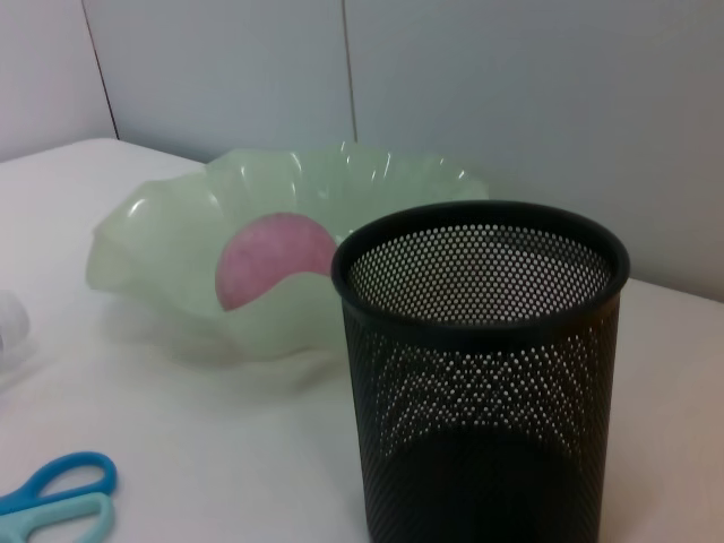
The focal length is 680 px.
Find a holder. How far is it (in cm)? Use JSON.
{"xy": [480, 375], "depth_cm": 17.2}
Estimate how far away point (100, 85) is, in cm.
78.9
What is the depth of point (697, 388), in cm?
30.0
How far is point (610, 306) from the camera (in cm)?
17.5
